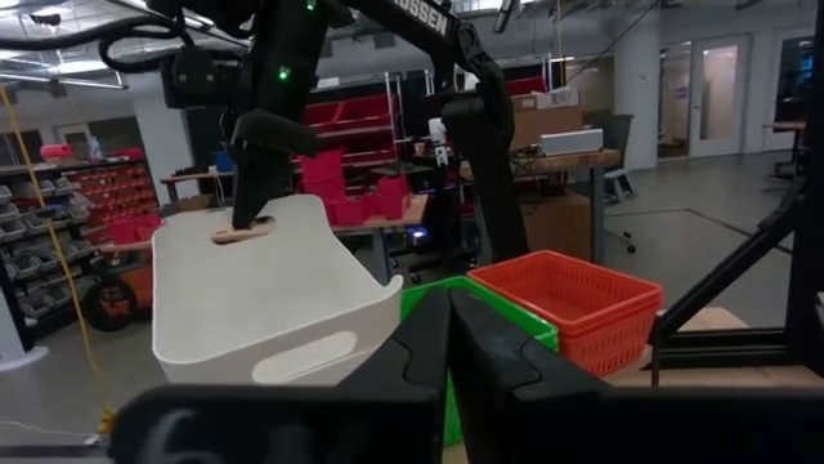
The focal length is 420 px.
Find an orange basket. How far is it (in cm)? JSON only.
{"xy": [561, 277], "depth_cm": 46.6}
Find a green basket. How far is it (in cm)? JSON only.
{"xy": [545, 329], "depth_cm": 31.6}
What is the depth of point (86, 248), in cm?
351.5
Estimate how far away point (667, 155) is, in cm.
523.3
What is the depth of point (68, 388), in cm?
234.7
